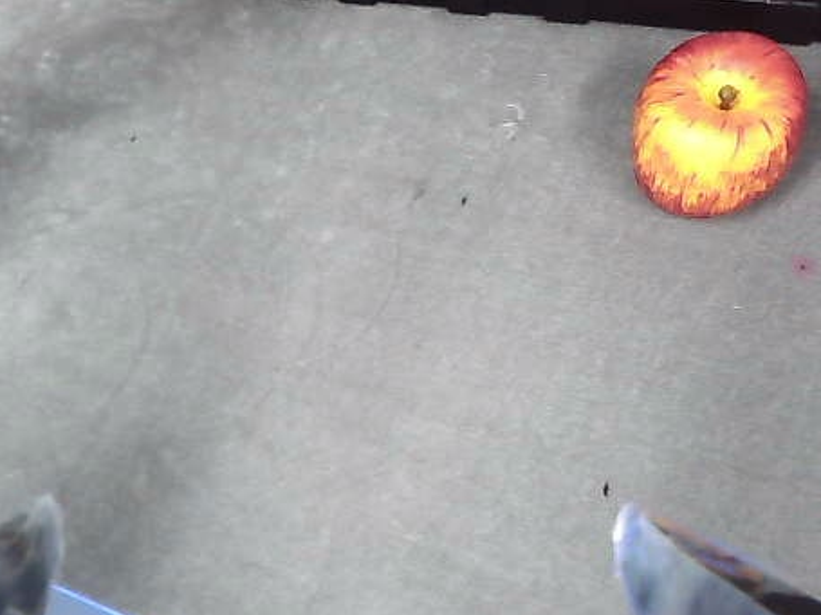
From the camera's perspective on the wrist, up or down to point at the apple at column 720, row 107? Tell me briefly.
Answer:
In the picture, up.
Which way, and how far, should the hand shift sideways to be centered on the apple at column 720, row 107? Tell me briefly.
Answer:
156 mm right to line up with the apple at column 720, row 107.
Tell me how far into the scene the apple at column 720, row 107 sits, measured from the camera. Tell me briefly.
Answer:
About 338 mm.
